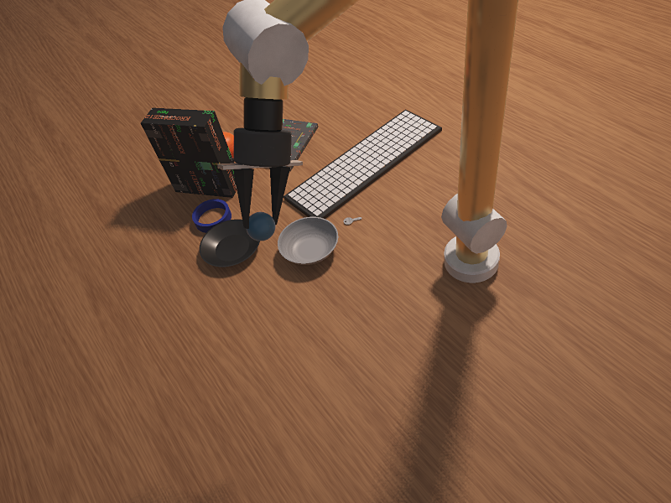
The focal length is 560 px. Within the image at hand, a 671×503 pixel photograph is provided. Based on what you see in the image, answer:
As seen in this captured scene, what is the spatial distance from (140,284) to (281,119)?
679mm

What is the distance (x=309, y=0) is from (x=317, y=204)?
673 millimetres

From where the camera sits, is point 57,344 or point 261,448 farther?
point 57,344

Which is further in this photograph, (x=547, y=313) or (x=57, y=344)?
(x=57, y=344)

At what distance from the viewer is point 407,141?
4.659ft

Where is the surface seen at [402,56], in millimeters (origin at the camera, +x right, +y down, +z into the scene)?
(205, -599, 1705)

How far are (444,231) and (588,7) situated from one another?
1.028m

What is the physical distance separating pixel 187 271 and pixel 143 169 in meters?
0.426

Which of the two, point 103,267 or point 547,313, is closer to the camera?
point 547,313

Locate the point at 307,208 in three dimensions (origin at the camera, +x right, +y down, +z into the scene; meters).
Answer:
(-0.067, -0.103, 1.320)

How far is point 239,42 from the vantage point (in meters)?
0.703

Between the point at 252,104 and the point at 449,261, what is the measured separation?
1.858 ft

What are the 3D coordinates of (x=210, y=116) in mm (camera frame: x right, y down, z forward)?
(-284, -305, 1259)

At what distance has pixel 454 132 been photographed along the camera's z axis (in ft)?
4.731

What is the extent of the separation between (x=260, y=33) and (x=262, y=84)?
6.6cm

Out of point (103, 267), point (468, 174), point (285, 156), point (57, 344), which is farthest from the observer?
point (103, 267)

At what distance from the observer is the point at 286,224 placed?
1319 millimetres

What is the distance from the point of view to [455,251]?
1.145 meters

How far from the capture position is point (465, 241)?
41.16 inches

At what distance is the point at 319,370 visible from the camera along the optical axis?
3.469ft

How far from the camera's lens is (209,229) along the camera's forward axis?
132.8 cm

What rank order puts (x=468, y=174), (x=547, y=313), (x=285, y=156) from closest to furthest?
(x=285, y=156), (x=468, y=174), (x=547, y=313)

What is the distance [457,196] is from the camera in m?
1.027
